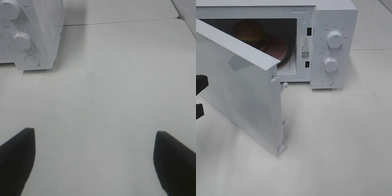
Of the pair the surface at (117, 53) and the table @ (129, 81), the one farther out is the surface at (117, 53).
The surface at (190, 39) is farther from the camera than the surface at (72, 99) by 12.1 centimeters.
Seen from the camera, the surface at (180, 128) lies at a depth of 39.4 centimeters.
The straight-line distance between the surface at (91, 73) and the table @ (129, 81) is 9.8 centimeters.
